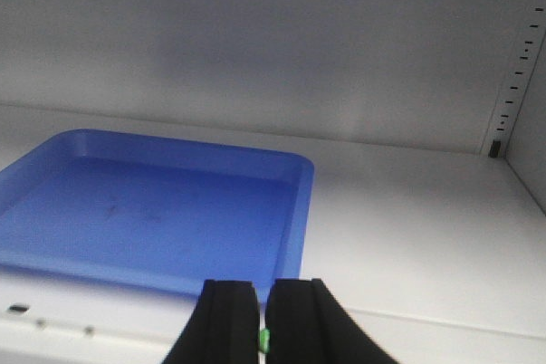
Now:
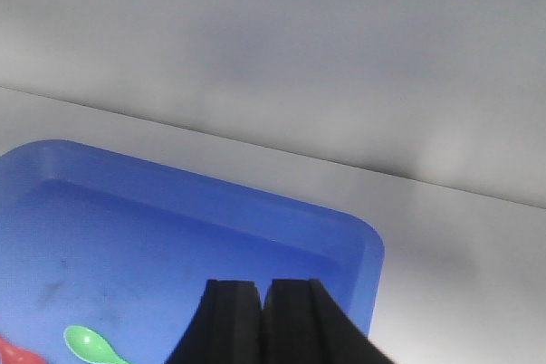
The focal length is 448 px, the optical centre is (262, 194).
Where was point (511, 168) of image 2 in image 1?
[386, 123]
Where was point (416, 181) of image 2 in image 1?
[328, 140]
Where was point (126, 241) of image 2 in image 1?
[147, 184]
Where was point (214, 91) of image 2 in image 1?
[181, 91]
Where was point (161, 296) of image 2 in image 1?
[181, 206]
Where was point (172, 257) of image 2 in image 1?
[181, 189]
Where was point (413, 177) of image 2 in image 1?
[326, 137]
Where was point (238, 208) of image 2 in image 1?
[217, 158]
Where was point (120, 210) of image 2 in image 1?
[136, 169]
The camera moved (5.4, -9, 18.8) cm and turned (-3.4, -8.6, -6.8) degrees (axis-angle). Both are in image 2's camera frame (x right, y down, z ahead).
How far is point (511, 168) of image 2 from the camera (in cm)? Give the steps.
In image 1: (386, 123)
Lens distortion: small
Corrected for the turn = (386, 123) rotated by (3.4, 8.6, 6.8) degrees = (474, 111)
Shift in y = 111 - 168 = -57 px
Pixels from centre = 111 - 194 = -83 px
Depth = (focal length * move down - pixels from centre * move ahead) / shift = (448 * (-9) - (-83) * 18.8) / (-57) = (-4032 - (-1560.4)) / (-57) = -2471.6 / (-57) = 43.4 cm
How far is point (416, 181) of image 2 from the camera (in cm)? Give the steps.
In image 1: (328, 140)
Lens distortion: small
Corrected for the turn = (328, 140) rotated by (3.4, 8.6, 6.8) degrees = (407, 123)
Shift in y = 123 - 181 = -58 px
Pixels from centre = 123 - 194 = -71 px
Depth = (focal length * move down - pixels from centre * move ahead) / shift = (448 * (-9) - (-71) * 18.8) / (-58) = (-4032 - (-1334.8)) / (-58) = -2697.2 / (-58) = 46.5 cm
